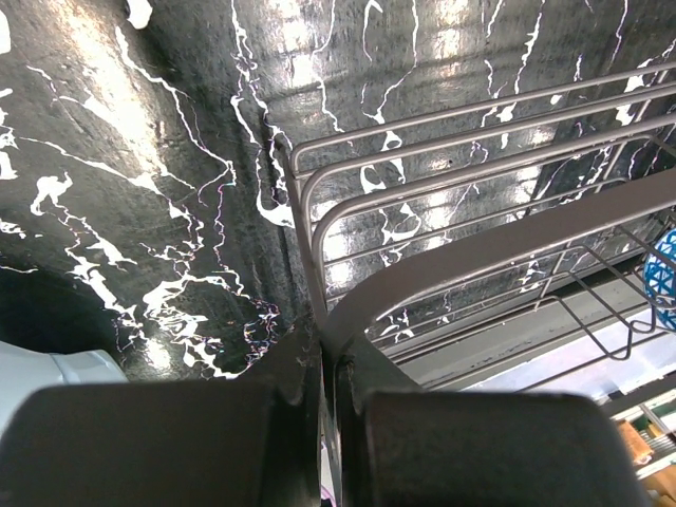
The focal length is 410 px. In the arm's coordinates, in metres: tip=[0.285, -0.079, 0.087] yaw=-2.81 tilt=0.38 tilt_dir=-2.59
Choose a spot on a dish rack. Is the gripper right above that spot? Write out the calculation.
Dish rack: at (433, 284)
Spot straight below the gripper: (277, 190)
Offset right in the image ≈ 0.007 m
Offset up in the image ≈ 0.054 m, after correcting for the viewing angle (in raw pixels, the point is below the landing spot)
Image right, in the arm's axes = (cos(yaw), sin(yaw)) = (cos(-2.81), sin(-2.81)) = (-0.946, -0.326)
Image up, in the arm's axes = (-sin(yaw), cos(yaw)) = (0.326, -0.946)
Move = offset right × image right + offset up × image up = 0.007 × (-0.946, -0.326) + 0.054 × (0.326, -0.946) = (0.011, -0.053) m
New position = tip + move = (0.285, -0.079) + (0.011, -0.053) = (0.296, -0.132) m
Length of the move = √(0.011² + (-0.053)²) = 0.054 m
Lined up (within 0.02 m)? 0.054 ≥ 0.02, so no
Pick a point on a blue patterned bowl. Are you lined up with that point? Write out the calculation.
Blue patterned bowl: at (658, 274)
Spot straight below the gripper: (277, 190)
Offset right in the image ≈ 0.303 m
Offset up in the image ≈ -0.128 m
Image right, in the arm's axes = (cos(yaw), sin(yaw)) = (cos(-2.81), sin(-2.81)) = (-0.946, -0.326)
Image up, in the arm's axes = (-sin(yaw), cos(yaw)) = (0.326, -0.946)
Move = offset right × image right + offset up × image up = 0.303 × (-0.946, -0.326) + (-0.128) × (0.326, -0.946) = (-0.328, 0.022) m
New position = tip + move = (0.285, -0.079) + (-0.328, 0.022) = (-0.043, -0.057) m
Length of the move = √((-0.328)² + 0.022²) = 0.329 m
Lined up (within 0.02 m)? 0.329 ≥ 0.02, so no
